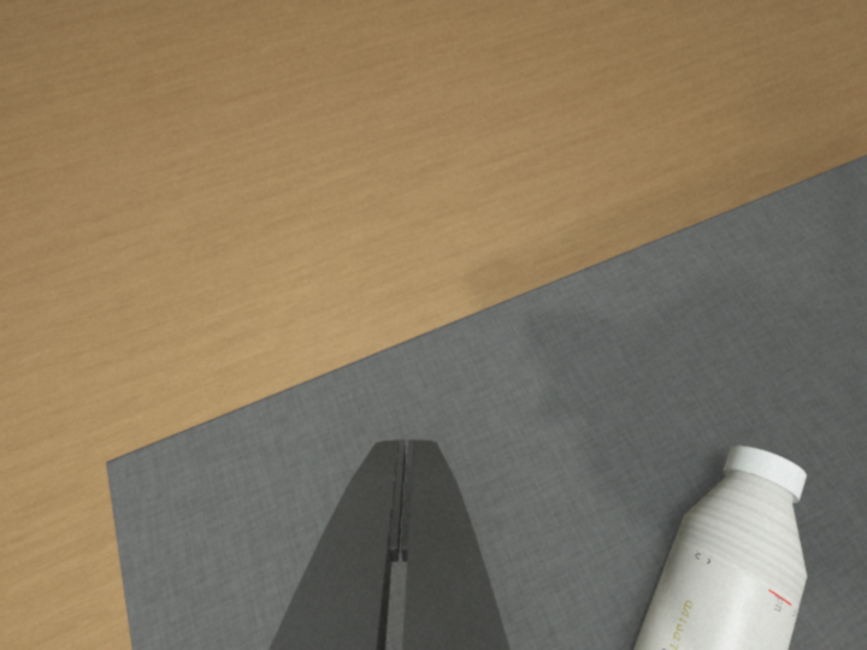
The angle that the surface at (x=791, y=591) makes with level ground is 22°.
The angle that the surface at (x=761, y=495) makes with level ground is 34°.
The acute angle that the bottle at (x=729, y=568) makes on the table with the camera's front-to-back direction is 31°.
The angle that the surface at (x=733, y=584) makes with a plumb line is 59°.
